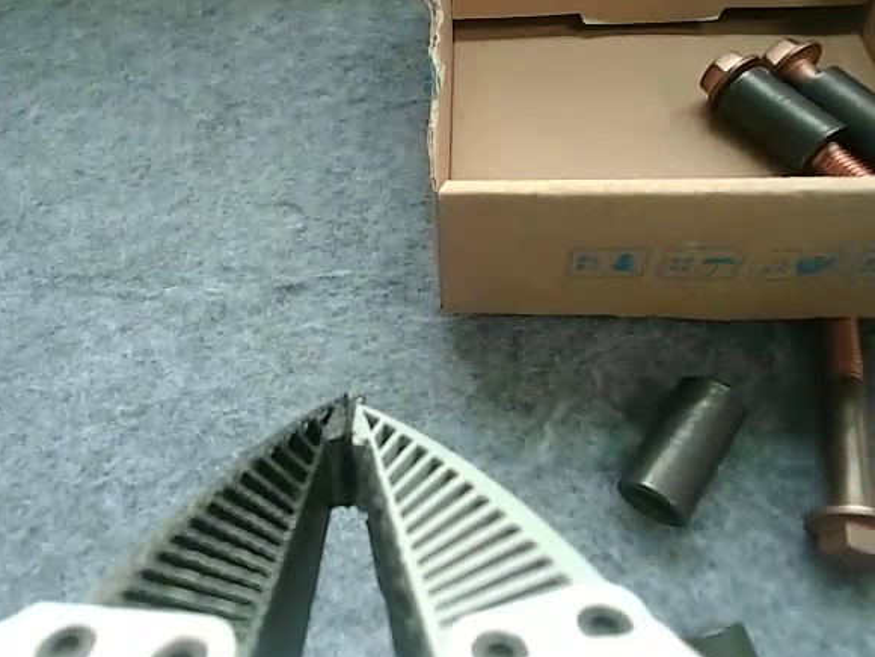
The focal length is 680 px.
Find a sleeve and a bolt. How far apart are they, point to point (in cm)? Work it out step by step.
Sleeve: pixel (682, 450), depth: about 16.3 cm
Bolt: pixel (845, 456), depth: about 16.5 cm
Offset across the image: about 4.0 cm
Depth offset = 16.5 - 16.3 = 0.2 cm
Distance = sqrt(offset across the image^2 + depth offset^2) = sqrt(4.0^2 + 0.2^2) = 4.0 cm
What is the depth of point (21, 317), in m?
0.223
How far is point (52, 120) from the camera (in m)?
0.271
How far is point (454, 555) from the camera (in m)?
0.090
